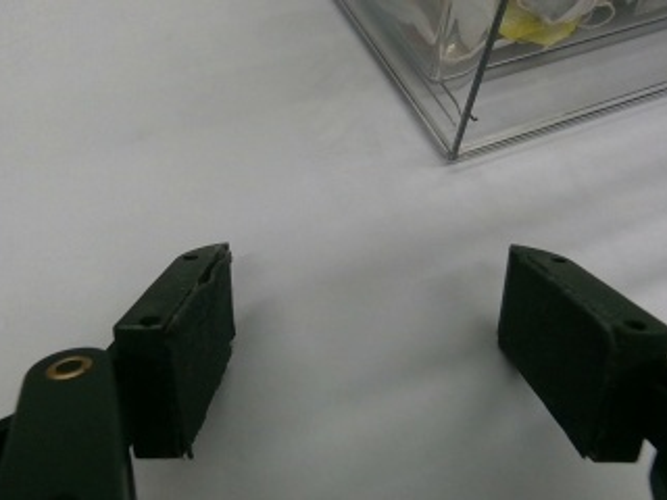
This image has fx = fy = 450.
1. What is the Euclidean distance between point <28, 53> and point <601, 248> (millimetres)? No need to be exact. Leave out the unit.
196
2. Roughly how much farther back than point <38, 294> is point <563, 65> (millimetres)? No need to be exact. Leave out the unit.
46
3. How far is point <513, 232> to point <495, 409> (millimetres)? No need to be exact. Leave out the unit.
48
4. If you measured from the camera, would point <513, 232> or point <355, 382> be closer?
point <355, 382>
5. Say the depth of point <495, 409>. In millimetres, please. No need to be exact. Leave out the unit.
99
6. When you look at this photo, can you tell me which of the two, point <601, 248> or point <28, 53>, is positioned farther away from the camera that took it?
point <28, 53>
